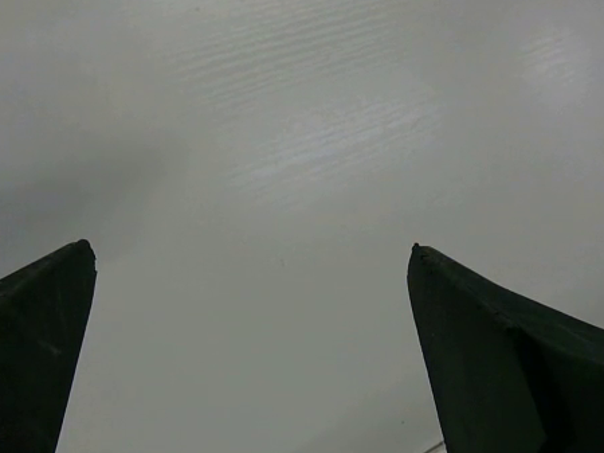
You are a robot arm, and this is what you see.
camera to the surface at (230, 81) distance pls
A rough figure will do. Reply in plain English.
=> The surface at (230, 81) lies at roughly 251 mm from the camera.
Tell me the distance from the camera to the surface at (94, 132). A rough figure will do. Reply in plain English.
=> From the viewpoint of this photo, the surface at (94, 132) is 232 mm away.
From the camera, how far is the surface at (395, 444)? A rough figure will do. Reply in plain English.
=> The distance between the camera and the surface at (395, 444) comes out to 440 mm.
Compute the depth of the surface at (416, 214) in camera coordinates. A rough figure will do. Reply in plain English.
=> The image puts the surface at (416, 214) at a depth of 343 mm.
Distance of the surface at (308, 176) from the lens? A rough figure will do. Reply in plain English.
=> The surface at (308, 176) sits 294 mm from the camera.
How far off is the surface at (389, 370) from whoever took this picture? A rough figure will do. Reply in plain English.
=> The surface at (389, 370) has a depth from the camera of 397 mm.
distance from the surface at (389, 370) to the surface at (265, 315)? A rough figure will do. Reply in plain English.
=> Measured point to point, the surface at (389, 370) and the surface at (265, 315) are 126 mm apart.
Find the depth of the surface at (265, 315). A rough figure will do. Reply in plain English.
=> In this image, the depth of the surface at (265, 315) is roughly 322 mm.
